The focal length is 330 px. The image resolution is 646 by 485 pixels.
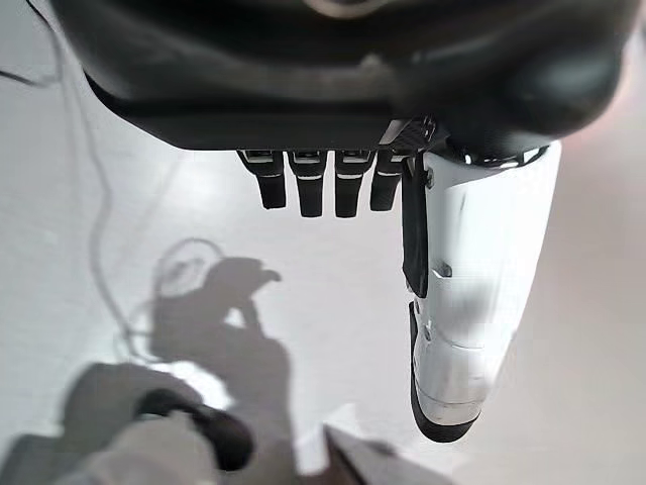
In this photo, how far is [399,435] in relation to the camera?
0.518m

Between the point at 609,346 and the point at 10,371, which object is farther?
the point at 609,346

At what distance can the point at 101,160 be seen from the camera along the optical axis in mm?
521

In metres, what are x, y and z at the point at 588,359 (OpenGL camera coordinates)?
(0.493, -0.233, -0.629)

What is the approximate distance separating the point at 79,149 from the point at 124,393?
1.237ft

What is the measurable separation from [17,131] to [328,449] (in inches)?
26.55

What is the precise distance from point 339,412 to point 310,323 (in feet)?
0.461

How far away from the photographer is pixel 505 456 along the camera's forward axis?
55.1cm

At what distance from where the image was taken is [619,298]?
0.681 m

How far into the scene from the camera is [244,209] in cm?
55.3

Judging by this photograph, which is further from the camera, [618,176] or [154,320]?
[618,176]

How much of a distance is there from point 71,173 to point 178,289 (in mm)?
245

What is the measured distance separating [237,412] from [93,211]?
369mm

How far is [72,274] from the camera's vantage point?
46.8cm

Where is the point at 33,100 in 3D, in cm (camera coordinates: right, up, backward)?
(-47.4, 21.8, -51.8)

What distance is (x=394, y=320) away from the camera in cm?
56.3

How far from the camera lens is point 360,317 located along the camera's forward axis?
21.74 inches

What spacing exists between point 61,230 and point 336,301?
42.6cm

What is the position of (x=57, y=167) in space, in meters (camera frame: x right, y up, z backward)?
(-0.421, 0.108, -0.501)

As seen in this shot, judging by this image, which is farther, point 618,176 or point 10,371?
point 618,176

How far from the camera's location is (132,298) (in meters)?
0.479
